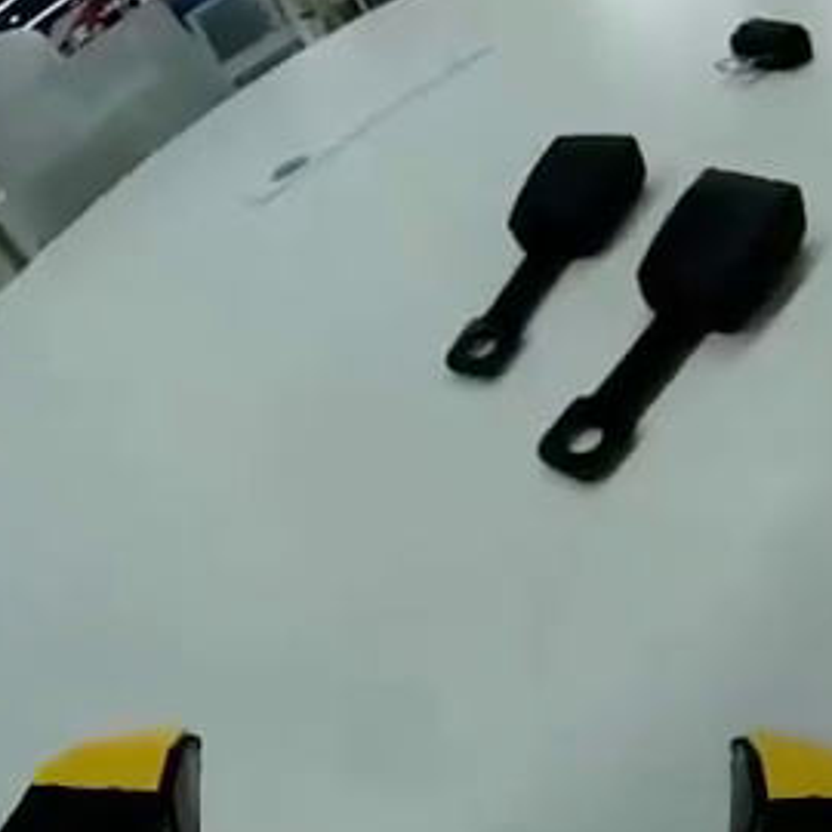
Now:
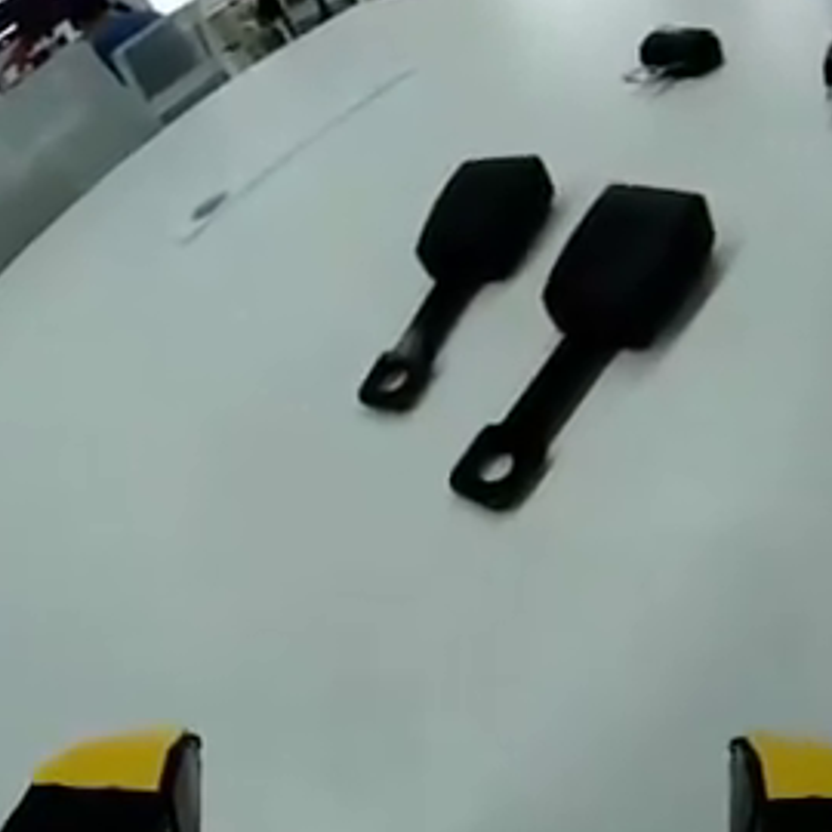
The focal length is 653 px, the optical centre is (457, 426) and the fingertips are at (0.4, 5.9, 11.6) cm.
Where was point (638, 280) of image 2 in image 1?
[731, 266]
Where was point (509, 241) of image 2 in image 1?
[602, 219]
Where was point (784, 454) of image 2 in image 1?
out of view
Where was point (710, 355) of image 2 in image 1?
[798, 345]
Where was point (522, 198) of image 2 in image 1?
[616, 177]
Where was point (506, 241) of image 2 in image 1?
[599, 219]
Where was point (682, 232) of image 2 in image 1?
[776, 221]
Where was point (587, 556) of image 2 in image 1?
[670, 533]
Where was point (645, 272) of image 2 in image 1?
[738, 258]
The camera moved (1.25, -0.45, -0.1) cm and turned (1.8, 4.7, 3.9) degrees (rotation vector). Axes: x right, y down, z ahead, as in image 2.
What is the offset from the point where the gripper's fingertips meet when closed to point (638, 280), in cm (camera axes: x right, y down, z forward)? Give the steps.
Match in image 1: (731, 266)
Lens distortion: too large to triangulate
Estimated depth ≈ 23.6 cm
Right of the camera ≈ 6.8 cm
Down from the camera ≈ -5.5 cm
From the fingertips = (right, down, depth) - fingertips = (6.8, -5.5, 23.6) - (0.4, 5.9, 11.6) = (6.4, -11.4, 12.0) cm
Between the fingers? no
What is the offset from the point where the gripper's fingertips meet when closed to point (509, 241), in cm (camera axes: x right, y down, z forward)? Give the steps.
Match in image 1: (602, 219)
Lens distortion: too large to triangulate
Estimated depth ≈ 30.2 cm
Right of the camera ≈ 2.5 cm
Down from the camera ≈ -8.8 cm
From the fingertips = (right, down, depth) - fingertips = (2.5, -8.8, 30.2) - (0.4, 5.9, 11.6) = (2.1, -14.7, 18.6) cm
Between the fingers? no
